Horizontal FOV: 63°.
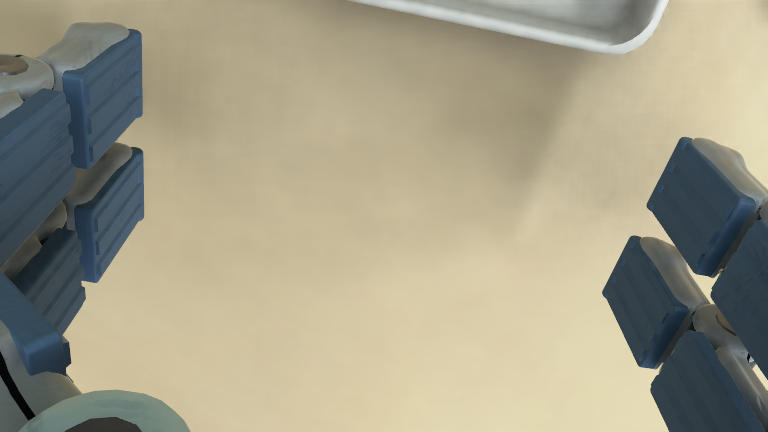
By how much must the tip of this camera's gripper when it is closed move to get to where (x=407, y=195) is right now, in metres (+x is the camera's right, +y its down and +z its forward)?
(0.003, 0.003, 0.039)

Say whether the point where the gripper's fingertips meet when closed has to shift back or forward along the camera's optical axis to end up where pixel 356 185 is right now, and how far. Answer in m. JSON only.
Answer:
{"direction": "forward", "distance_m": 0.037}

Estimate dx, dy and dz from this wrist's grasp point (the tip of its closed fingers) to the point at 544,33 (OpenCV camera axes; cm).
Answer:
(3.3, -3.2, -0.7)

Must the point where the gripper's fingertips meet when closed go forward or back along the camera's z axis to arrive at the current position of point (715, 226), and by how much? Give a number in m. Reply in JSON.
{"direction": "back", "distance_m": 0.024}

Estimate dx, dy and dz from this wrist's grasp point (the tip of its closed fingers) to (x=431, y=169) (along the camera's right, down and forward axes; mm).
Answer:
(10, -4, 34)

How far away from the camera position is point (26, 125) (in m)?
0.091

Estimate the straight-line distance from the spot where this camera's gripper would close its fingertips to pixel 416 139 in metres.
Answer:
0.031

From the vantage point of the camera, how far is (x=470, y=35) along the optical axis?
161 mm

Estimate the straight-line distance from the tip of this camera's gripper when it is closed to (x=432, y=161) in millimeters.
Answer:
34

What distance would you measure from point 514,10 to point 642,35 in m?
0.030

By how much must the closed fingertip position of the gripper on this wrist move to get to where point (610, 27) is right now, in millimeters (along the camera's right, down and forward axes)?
(51, -37, 3)

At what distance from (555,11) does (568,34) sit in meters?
0.013

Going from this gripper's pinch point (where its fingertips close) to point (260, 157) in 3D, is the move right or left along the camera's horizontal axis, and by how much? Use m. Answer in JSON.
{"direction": "left", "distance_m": 0.040}

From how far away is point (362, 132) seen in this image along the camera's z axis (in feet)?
0.577

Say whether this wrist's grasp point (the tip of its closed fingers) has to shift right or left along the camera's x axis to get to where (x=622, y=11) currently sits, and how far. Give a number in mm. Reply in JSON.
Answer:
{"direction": "right", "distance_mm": 54}

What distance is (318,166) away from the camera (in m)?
0.182

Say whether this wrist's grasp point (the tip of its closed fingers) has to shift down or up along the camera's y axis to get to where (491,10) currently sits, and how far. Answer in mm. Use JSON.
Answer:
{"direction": "up", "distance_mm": 39}

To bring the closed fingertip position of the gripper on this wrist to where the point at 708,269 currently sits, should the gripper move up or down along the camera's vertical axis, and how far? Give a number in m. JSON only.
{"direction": "down", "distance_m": 0.020}

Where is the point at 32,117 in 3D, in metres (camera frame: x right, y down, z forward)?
(-0.052, -0.015, 0.093)

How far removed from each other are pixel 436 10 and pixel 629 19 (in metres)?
0.048
